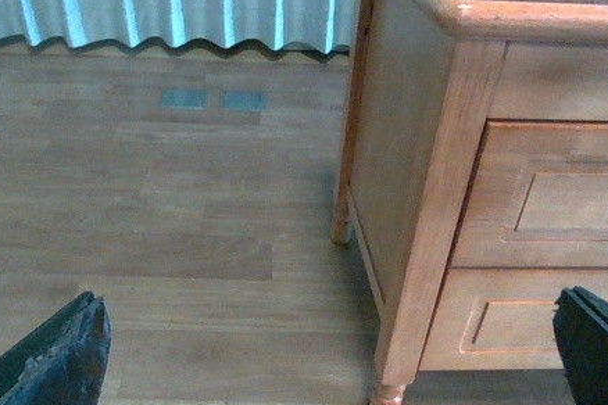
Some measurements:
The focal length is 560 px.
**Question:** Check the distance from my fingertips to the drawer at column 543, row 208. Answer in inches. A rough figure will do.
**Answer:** about 18 inches

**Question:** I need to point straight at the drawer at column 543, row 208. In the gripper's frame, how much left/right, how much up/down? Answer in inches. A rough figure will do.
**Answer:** right by 9 inches; down by 7 inches

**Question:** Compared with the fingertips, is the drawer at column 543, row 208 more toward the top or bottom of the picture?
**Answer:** top

